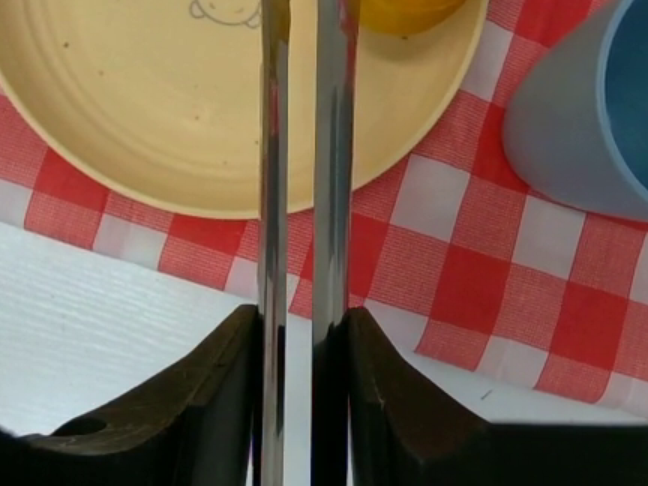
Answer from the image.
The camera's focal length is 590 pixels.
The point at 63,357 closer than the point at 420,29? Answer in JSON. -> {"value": false}
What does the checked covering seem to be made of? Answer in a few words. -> Woven fabric
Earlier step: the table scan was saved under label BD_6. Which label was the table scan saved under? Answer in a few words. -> BD_6
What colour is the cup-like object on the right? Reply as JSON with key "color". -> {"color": "grey-blue"}
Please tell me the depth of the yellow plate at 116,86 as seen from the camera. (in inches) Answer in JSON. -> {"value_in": 9.3}
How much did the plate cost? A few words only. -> Can't tell from the photo
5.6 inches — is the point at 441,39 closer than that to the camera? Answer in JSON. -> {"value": false}
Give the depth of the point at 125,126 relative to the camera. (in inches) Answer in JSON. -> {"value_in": 9.3}
